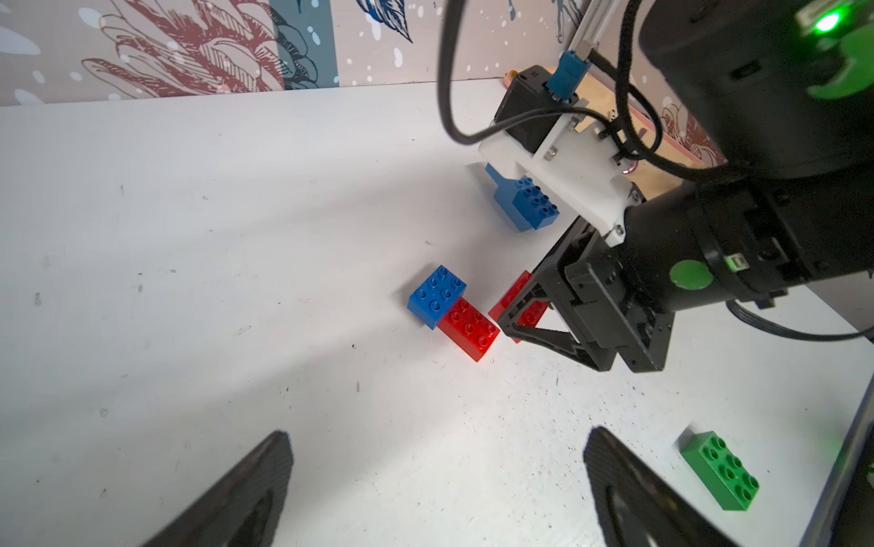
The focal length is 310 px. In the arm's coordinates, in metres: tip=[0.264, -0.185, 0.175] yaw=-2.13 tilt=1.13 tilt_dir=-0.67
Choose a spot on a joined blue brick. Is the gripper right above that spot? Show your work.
Joined blue brick: pixel (438, 293)
Where the gripper would land: (383, 484)
Gap right in the picture ≈ 0.033 m
Gap up in the picture ≈ 0.135 m
Picture right, in the arm's axes = (cos(yaw), sin(yaw)) = (cos(-2.13), sin(-2.13)) = (-0.531, -0.848)
Picture up, in the arm's axes = (-sin(yaw), cos(yaw)) = (0.848, -0.531)
Move = gap right * picture right + gap up * picture up = 0.033 * (-0.531, -0.848) + 0.135 * (0.848, -0.531) = (0.097, -0.100) m
New position = tip + move = (0.264, -0.185) + (0.097, -0.100) = (0.361, -0.285) m
Length of the move = sqrt(0.097^2 + (-0.100)^2) = 0.139 m
Lined up (within 0.02 m)? 0.139 >= 0.02, so no
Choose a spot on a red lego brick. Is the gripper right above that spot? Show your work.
Red lego brick: pixel (465, 325)
Where the gripper would land: (383, 484)
Gap right in the picture ≈ 0.062 m
Gap up in the picture ≈ 0.114 m
Picture right, in the arm's axes = (cos(yaw), sin(yaw)) = (cos(-2.13), sin(-2.13)) = (-0.531, -0.848)
Picture up, in the arm's axes = (-sin(yaw), cos(yaw)) = (0.848, -0.531)
Move = gap right * picture right + gap up * picture up = 0.062 * (-0.531, -0.848) + 0.114 * (0.848, -0.531) = (0.064, -0.113) m
New position = tip + move = (0.264, -0.185) + (0.064, -0.113) = (0.328, -0.298) m
Length of the move = sqrt(0.064^2 + (-0.113)^2) = 0.130 m
Lined up (within 0.02 m)? 0.130 >= 0.02, so no
